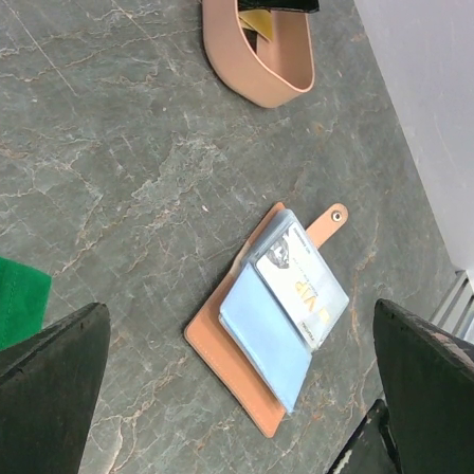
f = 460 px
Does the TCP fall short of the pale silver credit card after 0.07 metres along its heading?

yes

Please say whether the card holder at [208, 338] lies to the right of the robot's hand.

no

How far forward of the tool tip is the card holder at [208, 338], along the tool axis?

about 0.064 metres

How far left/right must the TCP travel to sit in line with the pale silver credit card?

right: 0.039 metres

